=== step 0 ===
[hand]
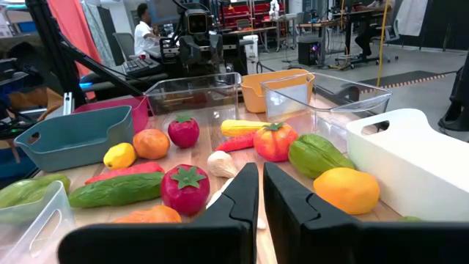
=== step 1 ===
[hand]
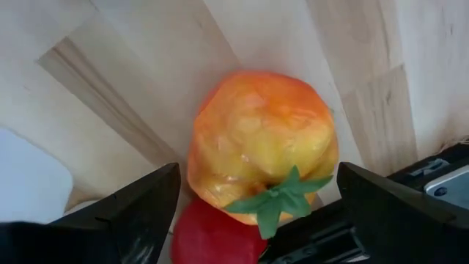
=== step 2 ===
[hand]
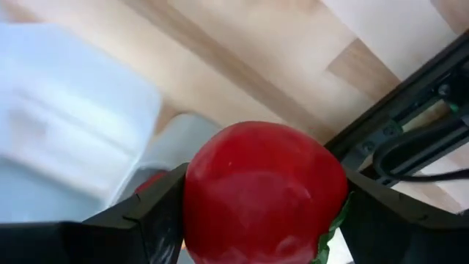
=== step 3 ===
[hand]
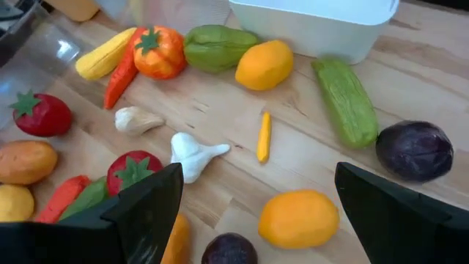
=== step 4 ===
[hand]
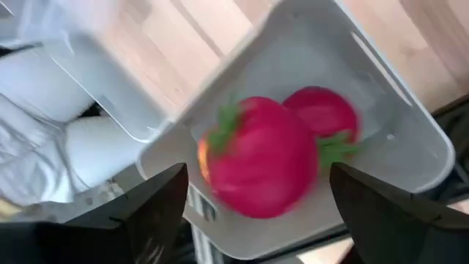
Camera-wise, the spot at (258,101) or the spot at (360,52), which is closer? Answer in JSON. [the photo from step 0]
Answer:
{"estimate": "spot at (258,101)"}
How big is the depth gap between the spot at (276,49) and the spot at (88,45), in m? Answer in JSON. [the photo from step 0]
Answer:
{"estimate_m": 2.95}
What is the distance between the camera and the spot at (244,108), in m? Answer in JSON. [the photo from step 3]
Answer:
{"estimate_m": 0.33}
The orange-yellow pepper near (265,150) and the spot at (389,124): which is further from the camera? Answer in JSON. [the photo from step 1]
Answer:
{"estimate": "spot at (389,124)"}
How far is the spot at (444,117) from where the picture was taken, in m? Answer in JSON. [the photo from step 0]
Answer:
{"estimate_m": 2.22}
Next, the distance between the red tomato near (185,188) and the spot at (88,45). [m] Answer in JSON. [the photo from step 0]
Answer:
{"estimate_m": 1.90}
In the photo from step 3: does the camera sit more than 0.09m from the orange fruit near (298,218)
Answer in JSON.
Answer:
{"estimate": true}
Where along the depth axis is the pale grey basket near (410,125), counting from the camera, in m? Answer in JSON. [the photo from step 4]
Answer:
{"estimate_m": 0.17}
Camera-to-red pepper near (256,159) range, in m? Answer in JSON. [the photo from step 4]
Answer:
{"estimate_m": 0.15}
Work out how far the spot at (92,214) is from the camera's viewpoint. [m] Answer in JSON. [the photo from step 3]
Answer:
{"estimate_m": 0.06}
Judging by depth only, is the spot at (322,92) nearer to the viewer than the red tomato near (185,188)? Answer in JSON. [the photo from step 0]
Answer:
{"estimate": false}
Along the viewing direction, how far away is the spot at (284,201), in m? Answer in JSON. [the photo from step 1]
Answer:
{"estimate_m": 0.12}
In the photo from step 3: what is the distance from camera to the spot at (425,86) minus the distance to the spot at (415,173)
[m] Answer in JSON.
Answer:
{"estimate_m": 0.07}
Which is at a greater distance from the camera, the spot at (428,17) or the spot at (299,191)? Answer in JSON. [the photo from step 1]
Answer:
{"estimate": "spot at (428,17)"}
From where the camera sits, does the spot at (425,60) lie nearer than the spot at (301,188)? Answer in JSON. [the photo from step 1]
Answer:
{"estimate": false}
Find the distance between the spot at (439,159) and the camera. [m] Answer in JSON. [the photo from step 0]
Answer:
{"estimate_m": 0.35}
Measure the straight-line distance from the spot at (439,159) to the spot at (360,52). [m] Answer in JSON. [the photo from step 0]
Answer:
{"estimate_m": 4.69}
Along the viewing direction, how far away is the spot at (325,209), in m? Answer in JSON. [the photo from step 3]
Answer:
{"estimate_m": 0.22}
